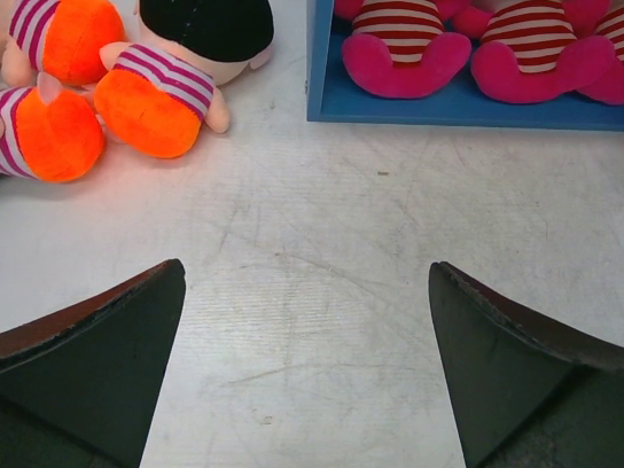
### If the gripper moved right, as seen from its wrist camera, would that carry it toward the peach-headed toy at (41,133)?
No

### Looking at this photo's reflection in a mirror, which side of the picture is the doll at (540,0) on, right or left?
Left

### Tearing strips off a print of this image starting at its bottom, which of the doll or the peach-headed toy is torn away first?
The peach-headed toy

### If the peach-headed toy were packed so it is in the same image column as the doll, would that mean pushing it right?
Yes

